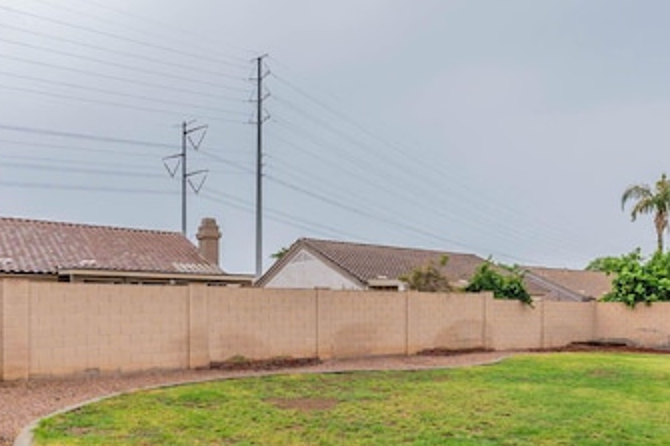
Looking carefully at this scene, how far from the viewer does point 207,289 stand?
1244cm

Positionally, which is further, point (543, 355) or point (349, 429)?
point (543, 355)

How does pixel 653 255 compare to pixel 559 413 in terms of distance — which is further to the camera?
pixel 653 255

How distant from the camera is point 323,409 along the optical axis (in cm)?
753

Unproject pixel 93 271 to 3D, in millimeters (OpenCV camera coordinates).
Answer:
(-7473, 1648, 19278)

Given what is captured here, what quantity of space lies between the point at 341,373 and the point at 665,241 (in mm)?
22430

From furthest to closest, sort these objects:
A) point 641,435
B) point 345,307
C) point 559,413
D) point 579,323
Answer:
point 579,323
point 345,307
point 559,413
point 641,435

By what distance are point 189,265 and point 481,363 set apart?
13.2m

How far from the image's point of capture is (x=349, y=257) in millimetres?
26223

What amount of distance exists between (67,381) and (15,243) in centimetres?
1244

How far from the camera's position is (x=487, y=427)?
19.8 feet

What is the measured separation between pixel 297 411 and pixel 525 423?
2.97 meters

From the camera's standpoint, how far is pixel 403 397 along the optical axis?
842 centimetres

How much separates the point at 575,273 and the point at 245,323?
95.9 feet

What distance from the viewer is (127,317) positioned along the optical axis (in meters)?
11.5

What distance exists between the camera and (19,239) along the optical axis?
71.0ft

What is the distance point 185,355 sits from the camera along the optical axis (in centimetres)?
1206

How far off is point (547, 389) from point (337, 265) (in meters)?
16.2

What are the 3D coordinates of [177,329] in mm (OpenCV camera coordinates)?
(-3145, 2222, 12048)

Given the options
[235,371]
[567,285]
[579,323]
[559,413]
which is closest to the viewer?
[559,413]

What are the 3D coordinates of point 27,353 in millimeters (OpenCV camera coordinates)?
(-5200, 2304, 10468)

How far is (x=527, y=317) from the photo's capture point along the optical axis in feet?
56.7
